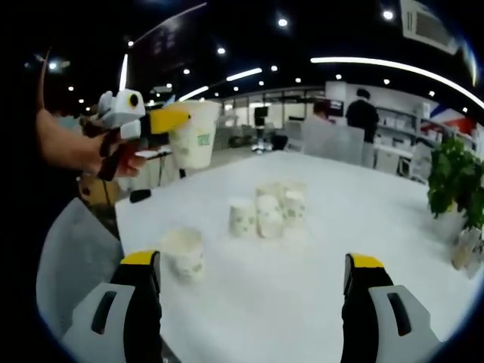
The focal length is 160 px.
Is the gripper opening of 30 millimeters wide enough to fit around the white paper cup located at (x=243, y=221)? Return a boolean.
False
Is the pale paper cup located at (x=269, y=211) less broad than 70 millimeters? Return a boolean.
True
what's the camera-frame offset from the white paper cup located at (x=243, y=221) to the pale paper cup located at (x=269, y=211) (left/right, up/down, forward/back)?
57 millimeters right, 17 millimeters up, 19 millimeters forward.
